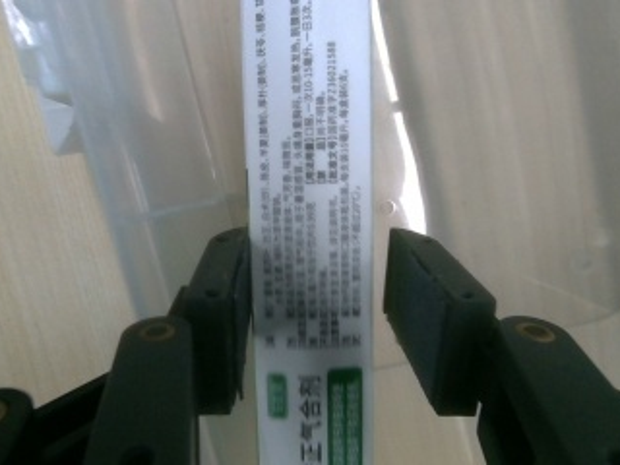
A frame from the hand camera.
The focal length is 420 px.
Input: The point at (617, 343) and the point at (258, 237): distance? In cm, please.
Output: 20.5 cm
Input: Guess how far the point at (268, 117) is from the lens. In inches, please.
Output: 3.1 in
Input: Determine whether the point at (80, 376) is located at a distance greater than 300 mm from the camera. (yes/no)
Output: No
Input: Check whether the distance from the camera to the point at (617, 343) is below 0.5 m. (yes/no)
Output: Yes
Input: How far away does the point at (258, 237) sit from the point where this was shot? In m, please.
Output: 0.077 m
